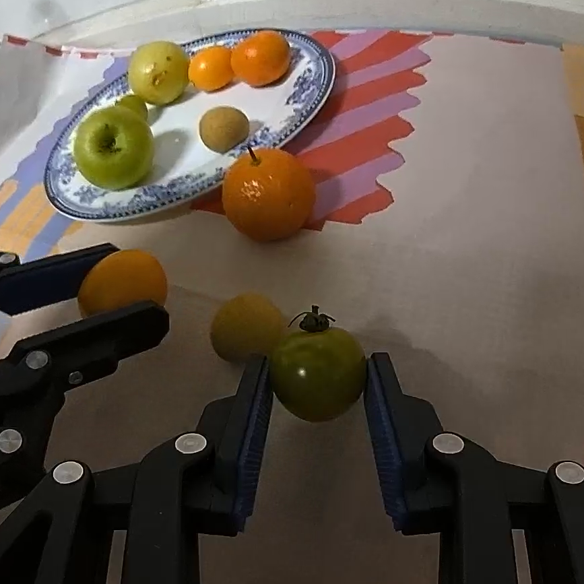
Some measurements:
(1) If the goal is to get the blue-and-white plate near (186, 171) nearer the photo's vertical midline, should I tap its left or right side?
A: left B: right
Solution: A
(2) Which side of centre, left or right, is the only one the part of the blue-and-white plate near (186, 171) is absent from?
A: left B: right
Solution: B
